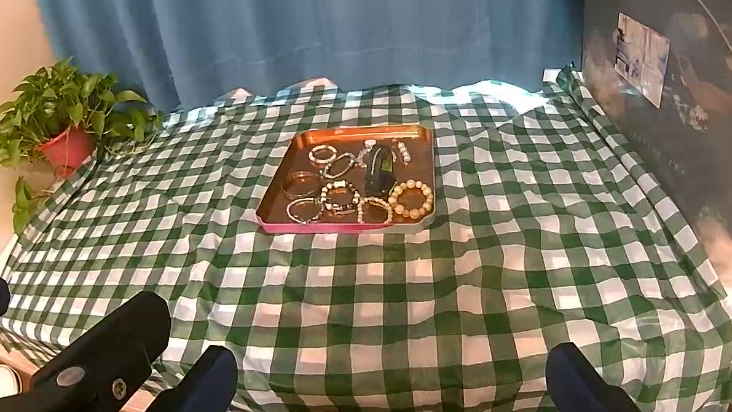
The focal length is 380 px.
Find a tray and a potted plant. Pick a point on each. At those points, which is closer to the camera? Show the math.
Tray: pixel (350, 138), depth ~ 66.4 cm
Potted plant: pixel (80, 104), depth ~ 55.0 cm
Depths: 55.0 < 66.4
Answer: potted plant
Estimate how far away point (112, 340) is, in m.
0.071
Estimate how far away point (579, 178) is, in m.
0.542
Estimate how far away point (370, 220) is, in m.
0.511
